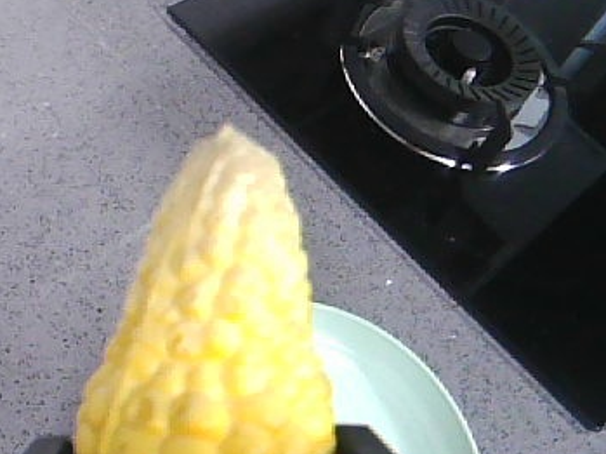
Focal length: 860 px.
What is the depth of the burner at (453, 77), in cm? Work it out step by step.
Physical size ~ 16.9 cm
Edge pixels: (343, 50), (566, 105)
Size in the image = sqrt((566 - 343)**2 + (105 - 50)**2) = 230 px
Depth = focal length * physical size / size in the image = 860 * 16.9 / 230 = 63.2 cm
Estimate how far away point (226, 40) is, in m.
0.610
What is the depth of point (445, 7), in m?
0.629
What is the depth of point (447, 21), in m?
0.625
